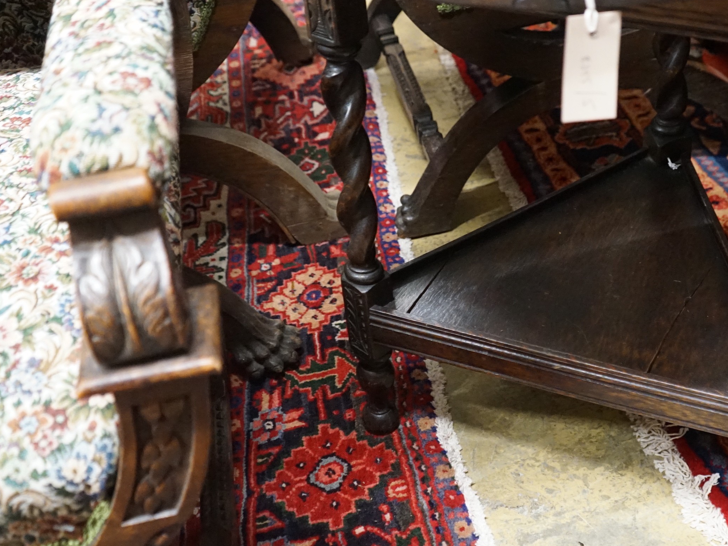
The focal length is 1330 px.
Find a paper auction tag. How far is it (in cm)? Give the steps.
Position in the image: (591, 68)
Opposite edges: (583, 121), (600, 12)
Span in the image = sqrt((600 - 583)^2 + (121 - 12)^2) = 110 px
Physical span: about 9.4 cm
Distance = focal length * physical span / span in the image = 1330 * 9.4 / 110 = 113.7 cm
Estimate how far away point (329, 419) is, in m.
1.635
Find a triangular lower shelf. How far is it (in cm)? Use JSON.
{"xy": [594, 301], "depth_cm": 151.6}
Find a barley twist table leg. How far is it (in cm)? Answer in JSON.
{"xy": [358, 195], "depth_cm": 146.0}
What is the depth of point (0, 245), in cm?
117.7
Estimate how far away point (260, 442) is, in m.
1.611
